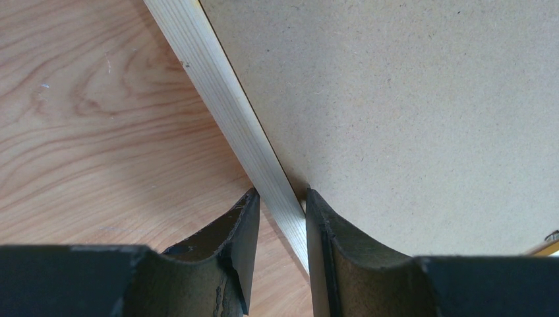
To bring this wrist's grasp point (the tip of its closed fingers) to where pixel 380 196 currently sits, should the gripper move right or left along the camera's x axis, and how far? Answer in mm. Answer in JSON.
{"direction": "right", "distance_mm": 59}

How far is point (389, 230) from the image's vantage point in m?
0.19

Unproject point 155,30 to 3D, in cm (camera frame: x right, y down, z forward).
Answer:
(-4.8, -4.9, 10.5)

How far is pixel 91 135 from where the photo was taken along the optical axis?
0.12 m

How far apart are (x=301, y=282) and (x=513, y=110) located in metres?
0.17

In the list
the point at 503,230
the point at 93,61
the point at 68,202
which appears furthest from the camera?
the point at 503,230

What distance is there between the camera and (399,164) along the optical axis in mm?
161

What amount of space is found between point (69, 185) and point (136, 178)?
2.7 centimetres

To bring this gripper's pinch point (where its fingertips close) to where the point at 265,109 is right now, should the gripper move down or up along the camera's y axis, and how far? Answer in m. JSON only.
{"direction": "up", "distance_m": 0.040}

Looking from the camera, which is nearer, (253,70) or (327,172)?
(253,70)

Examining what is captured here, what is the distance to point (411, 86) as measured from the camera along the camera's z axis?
0.446 feet

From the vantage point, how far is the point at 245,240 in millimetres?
83

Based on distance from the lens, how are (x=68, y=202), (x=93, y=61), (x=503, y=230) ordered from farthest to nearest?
1. (x=503, y=230)
2. (x=68, y=202)
3. (x=93, y=61)

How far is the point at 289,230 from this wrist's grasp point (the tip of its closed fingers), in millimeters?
25

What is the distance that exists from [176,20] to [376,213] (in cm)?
14.9

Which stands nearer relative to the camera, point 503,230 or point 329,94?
point 329,94

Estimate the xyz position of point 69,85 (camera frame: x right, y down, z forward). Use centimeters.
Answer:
(-8.1, -2.8, 10.5)

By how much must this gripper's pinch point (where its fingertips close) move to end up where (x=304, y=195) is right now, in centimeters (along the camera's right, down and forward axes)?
(1.2, 0.1, 0.8)

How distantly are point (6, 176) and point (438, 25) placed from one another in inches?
7.55

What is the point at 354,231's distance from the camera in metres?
0.09

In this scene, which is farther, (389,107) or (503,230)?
(503,230)

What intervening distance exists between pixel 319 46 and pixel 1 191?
0.474 feet

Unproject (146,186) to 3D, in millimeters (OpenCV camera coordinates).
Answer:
(-66, 12, 135)

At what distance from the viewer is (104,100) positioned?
11.1cm

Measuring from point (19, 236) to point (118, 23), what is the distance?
10.7cm

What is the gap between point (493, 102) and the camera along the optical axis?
0.16 m

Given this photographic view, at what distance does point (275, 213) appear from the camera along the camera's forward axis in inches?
6.00
